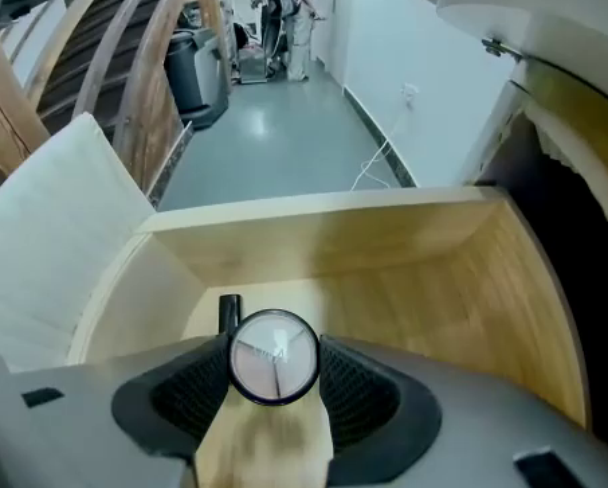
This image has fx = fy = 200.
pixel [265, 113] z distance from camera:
142.7 centimeters
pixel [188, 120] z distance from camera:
113.3 centimeters
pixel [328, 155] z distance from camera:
117.5 centimeters
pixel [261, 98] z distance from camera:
159.4 centimeters
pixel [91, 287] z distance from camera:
7.4 centimeters
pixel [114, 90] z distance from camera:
55.9 centimeters
